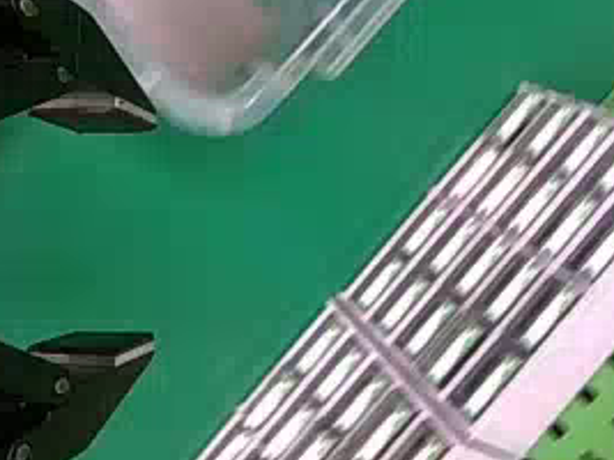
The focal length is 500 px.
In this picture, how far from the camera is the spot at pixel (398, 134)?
Approximately 507mm.
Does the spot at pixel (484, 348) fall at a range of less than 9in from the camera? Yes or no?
No
